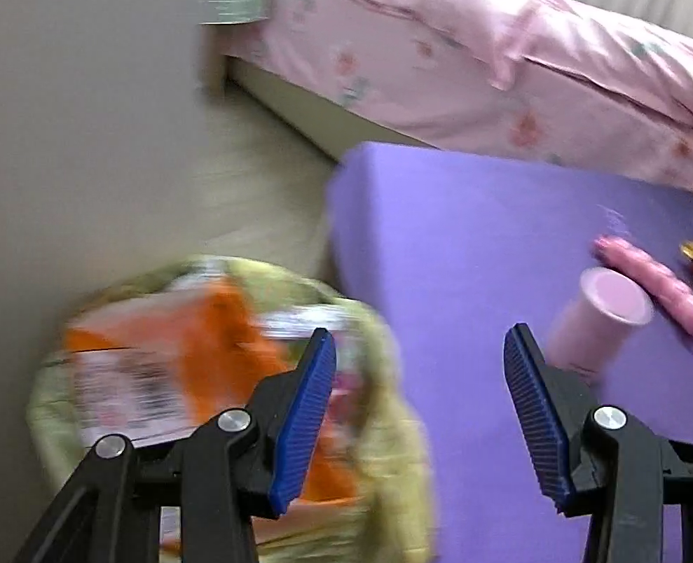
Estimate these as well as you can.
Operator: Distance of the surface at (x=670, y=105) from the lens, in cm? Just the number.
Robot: 52.6
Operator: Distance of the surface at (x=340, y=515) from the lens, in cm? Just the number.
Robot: 19.1
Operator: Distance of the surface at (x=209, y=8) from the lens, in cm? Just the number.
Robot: 130.9
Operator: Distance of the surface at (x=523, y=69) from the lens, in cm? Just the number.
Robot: 71.4
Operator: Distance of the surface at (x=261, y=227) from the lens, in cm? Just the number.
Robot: 113.9
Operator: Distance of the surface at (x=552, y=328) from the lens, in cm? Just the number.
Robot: 30.0
